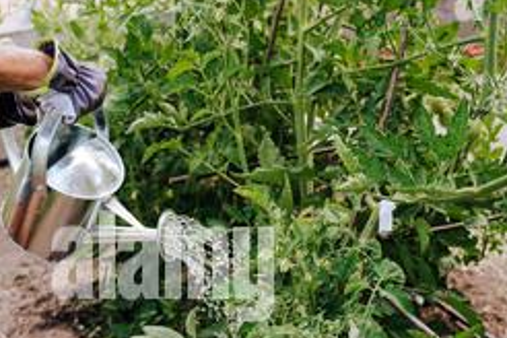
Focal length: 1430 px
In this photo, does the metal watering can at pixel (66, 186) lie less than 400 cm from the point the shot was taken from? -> yep
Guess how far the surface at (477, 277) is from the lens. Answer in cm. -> about 355.2 cm
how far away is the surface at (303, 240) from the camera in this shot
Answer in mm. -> about 2459 mm
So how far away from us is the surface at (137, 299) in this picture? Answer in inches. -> about 133.5 in
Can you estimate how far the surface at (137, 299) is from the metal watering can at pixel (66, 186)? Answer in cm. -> about 73.4 cm
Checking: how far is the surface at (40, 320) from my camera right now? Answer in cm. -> about 357.6 cm
